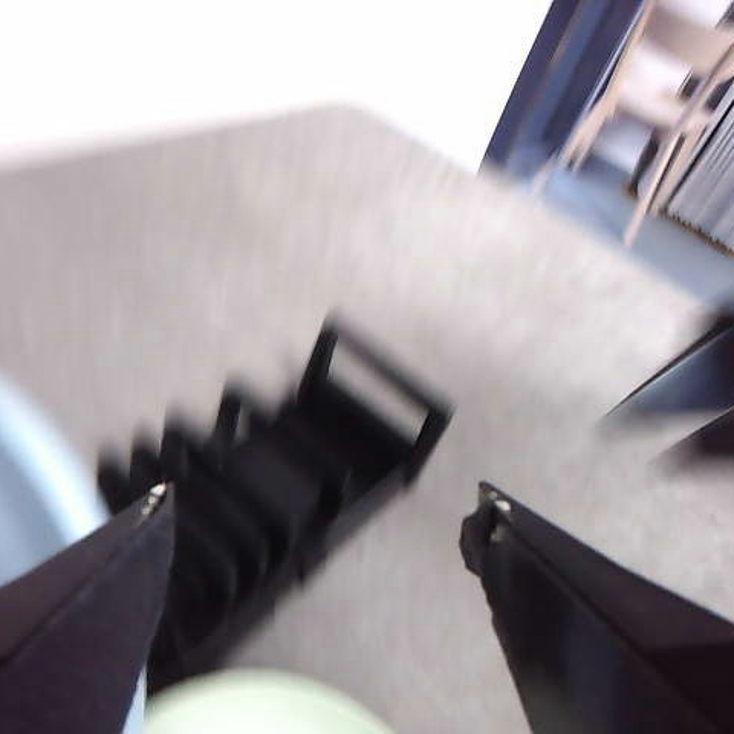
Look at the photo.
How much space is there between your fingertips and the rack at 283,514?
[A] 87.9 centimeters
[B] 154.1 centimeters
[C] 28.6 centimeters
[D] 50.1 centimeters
C
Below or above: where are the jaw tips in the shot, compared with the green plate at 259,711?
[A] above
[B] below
A
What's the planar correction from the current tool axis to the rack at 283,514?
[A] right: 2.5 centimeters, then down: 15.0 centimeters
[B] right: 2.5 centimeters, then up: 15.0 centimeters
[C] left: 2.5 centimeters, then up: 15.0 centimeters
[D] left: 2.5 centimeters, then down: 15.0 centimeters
D
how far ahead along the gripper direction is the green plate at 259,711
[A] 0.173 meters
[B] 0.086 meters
A
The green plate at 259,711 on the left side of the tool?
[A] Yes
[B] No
A
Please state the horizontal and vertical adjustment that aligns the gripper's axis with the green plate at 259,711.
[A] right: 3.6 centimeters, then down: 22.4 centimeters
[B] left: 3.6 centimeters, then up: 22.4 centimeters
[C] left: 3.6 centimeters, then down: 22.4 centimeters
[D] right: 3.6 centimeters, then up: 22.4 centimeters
C
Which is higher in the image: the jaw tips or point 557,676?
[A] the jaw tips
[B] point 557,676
A
